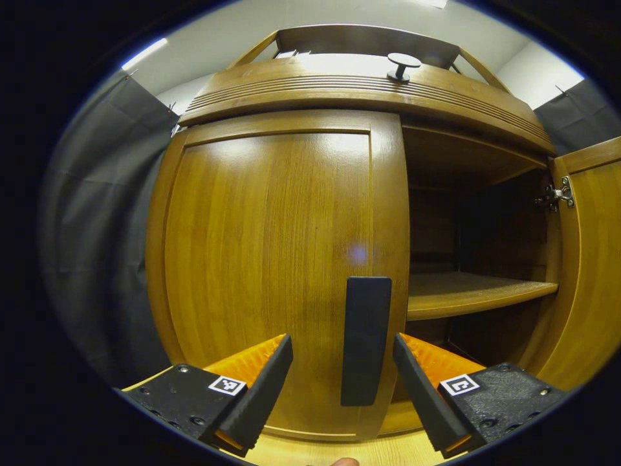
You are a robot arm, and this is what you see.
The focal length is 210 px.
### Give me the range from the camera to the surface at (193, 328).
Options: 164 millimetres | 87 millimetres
164 millimetres

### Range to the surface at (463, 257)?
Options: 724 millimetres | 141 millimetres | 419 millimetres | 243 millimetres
419 millimetres

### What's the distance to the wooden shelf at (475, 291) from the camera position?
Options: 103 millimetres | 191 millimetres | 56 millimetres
191 millimetres

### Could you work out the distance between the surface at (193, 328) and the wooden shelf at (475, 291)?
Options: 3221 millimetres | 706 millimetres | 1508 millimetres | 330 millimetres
330 millimetres

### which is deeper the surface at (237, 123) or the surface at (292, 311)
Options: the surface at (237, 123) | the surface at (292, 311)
the surface at (237, 123)

